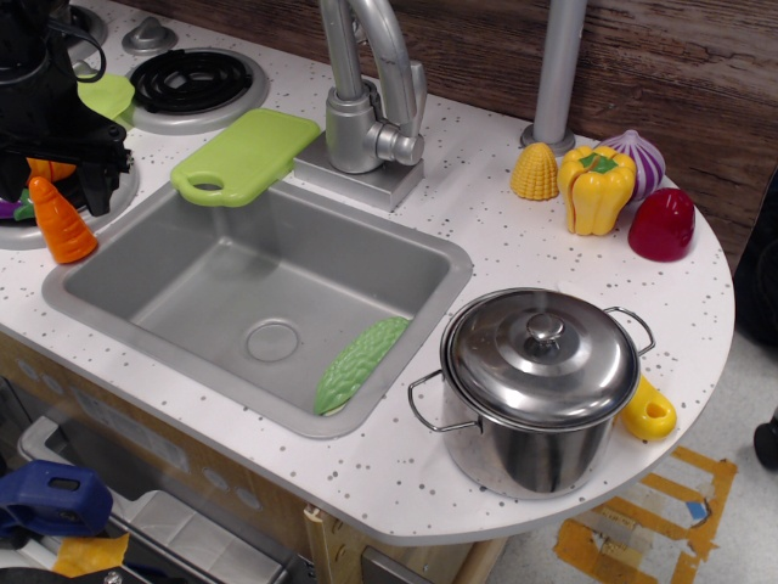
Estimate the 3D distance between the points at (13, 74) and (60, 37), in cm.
4.6
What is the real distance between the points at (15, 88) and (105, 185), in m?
0.073
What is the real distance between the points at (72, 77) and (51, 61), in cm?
2.7
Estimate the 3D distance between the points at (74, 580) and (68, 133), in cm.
24.5
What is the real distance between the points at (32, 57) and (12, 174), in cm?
10.3
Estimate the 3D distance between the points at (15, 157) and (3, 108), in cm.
6.6
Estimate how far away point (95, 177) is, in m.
0.424
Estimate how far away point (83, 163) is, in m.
0.418
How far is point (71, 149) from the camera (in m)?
0.423
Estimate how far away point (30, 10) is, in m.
0.348
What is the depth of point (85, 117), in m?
0.413
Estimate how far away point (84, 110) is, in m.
0.415
